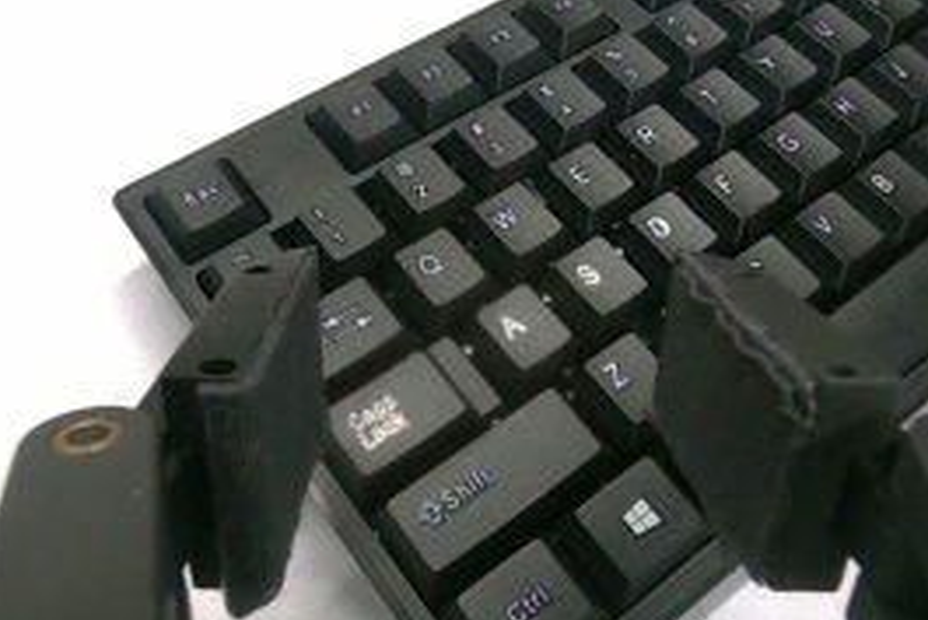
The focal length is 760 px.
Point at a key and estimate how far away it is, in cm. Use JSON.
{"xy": [474, 506], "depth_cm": 12.3}
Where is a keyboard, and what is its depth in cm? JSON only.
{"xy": [880, 127], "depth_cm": 16.2}
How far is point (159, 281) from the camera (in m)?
0.16
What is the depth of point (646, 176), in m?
0.16
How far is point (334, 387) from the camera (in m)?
0.13
